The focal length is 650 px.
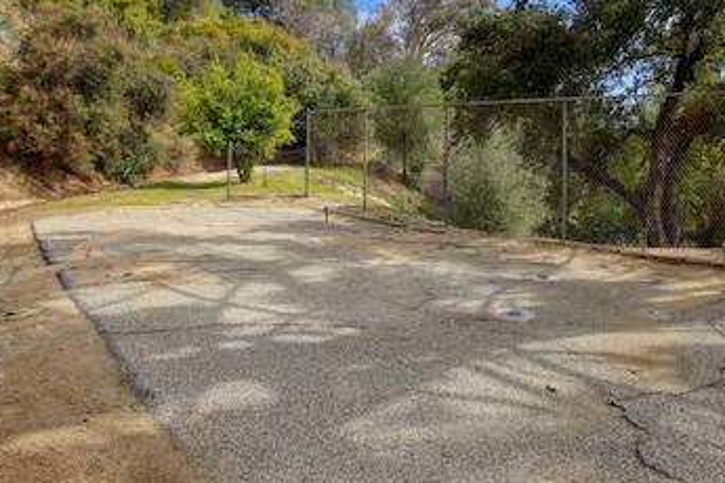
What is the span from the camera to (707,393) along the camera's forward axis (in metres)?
3.38

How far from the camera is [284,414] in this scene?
129 inches

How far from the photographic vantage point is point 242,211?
12.4m

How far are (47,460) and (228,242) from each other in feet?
18.9

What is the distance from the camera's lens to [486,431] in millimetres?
3012

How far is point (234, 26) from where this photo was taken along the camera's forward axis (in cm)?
3462

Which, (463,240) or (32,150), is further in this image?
(32,150)

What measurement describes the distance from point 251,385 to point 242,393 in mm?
118

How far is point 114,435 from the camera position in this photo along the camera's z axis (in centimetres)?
316

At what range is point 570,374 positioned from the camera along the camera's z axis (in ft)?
12.1

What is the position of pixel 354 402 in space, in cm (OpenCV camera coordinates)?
(-3, 79, 342)

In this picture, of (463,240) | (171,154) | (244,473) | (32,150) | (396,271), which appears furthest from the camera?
(171,154)

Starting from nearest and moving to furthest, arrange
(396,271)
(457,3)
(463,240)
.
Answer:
(396,271) → (463,240) → (457,3)

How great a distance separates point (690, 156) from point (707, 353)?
1002 centimetres

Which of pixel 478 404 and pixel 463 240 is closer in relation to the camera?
pixel 478 404

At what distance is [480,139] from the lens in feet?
43.0

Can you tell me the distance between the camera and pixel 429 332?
457cm

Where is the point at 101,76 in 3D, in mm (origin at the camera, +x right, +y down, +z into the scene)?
(-6666, -4316, 17036)

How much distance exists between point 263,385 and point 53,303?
280 cm

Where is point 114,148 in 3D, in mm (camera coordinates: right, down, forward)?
(-6626, -2601, 18040)

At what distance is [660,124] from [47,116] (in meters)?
14.1

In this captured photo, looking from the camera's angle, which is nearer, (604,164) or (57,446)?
(57,446)

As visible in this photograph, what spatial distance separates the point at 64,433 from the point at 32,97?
15357 mm
